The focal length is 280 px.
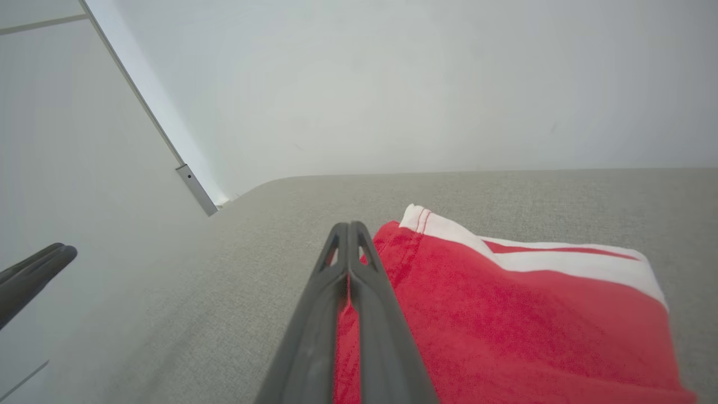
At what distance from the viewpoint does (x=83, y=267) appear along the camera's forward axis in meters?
0.804

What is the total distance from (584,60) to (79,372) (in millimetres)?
730

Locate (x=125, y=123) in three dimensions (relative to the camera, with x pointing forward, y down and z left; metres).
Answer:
(0.937, -0.347, 0.825)

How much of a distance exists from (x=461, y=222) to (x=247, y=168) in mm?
839

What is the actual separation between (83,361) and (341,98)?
59.1 cm

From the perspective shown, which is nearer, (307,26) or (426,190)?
(426,190)

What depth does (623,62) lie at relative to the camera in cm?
34.7

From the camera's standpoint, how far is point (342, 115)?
62.2 cm

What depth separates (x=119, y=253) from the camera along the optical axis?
870 millimetres

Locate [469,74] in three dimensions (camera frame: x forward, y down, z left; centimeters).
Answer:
(45.1, -24.3, -17.7)

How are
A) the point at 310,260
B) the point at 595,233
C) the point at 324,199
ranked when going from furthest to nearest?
the point at 324,199 > the point at 310,260 > the point at 595,233

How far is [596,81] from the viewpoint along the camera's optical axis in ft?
1.220

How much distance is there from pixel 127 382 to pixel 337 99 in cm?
57.7

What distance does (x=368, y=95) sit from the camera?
562 millimetres

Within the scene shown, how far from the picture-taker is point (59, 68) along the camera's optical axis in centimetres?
71.7

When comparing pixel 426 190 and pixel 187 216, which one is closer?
pixel 426 190

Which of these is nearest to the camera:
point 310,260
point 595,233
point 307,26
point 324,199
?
point 595,233

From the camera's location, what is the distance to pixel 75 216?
0.786 meters

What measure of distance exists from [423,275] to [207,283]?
0.891 ft

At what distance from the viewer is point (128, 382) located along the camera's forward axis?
0.242 meters

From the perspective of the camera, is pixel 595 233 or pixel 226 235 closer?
pixel 595 233

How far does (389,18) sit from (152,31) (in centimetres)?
80.1

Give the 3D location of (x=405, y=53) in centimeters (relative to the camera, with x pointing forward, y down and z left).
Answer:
(48.4, -29.9, -7.8)
